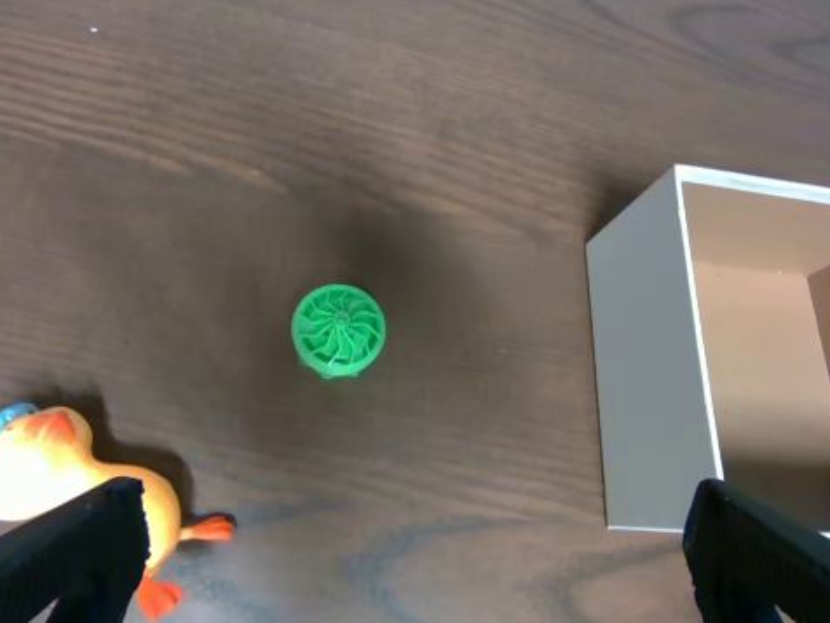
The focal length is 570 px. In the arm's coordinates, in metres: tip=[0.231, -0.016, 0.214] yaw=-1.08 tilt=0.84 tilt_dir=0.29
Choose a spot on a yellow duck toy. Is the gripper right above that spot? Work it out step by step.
Yellow duck toy: pixel (23, 466)
Where the gripper would land: (316, 518)
Error right in the image ≈ -0.131 m
Error up in the image ≈ 0.019 m
Image right, in the arm's axes = (cos(yaw), sin(yaw)) = (cos(-1.08), sin(-1.08)) = (0.471, -0.882)
Image up, in the arm's axes = (-sin(yaw), cos(yaw)) = (0.882, 0.471)
Move = error right · image right + error up · image up = -0.131 · (0.471, -0.882) + 0.019 · (0.882, 0.471) = (-0.045, 0.124) m
New position = tip + move = (0.231, -0.016) + (-0.045, 0.124) = (0.186, 0.108) m
Distance to move = √((-0.045)² + 0.124²) = 0.132 m
Lined up (within 0.02 m)? 0.132 ≥ 0.02, so no
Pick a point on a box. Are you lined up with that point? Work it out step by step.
Box: pixel (778, 285)
Where the gripper would land: (316, 518)
Error right in the image ≈ 0.327 m
Error up in the image ≈ 0.163 m
Image right, in the arm's axes = (cos(yaw), sin(yaw)) = (cos(-1.08), sin(-1.08)) = (0.471, -0.882)
Image up, in the arm's axes = (-sin(yaw), cos(yaw)) = (0.882, 0.471)
Move = error right · image right + error up · image up = 0.327 · (0.471, -0.882) + 0.163 · (0.882, 0.471) = (0.298, -0.212) m
New position = tip + move = (0.231, -0.016) + (0.298, -0.212) = (0.529, -0.228) m
Distance to move = √(0.298² + (-0.212)²) = 0.366 m
Lined up (within 0.02 m)? 0.366 ≥ 0.02, so no
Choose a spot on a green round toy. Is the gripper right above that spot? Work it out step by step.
Green round toy: pixel (337, 318)
Where the gripper would land: (316, 518)
Error right in the image ≈ 0.002 m
Error up in the image ≈ 0.102 m
Image right, in the arm's axes = (cos(yaw), sin(yaw)) = (cos(-1.08), sin(-1.08)) = (0.471, -0.882)
Image up, in the arm's axes = (-sin(yaw), cos(yaw)) = (0.882, 0.471)
Move = error right · image right + error up · image up = 0.002 · (0.471, -0.882) + 0.102 · (0.882, 0.471) = (0.091, 0.046) m
New position = tip + move = (0.231, -0.016) + (0.091, 0.046) = (0.322, 0.030) m
Distance to move = √(0.091² + 0.046²) = 0.102 m
Lined up (within 0.02 m)? 0.102 ≥ 0.02, so no
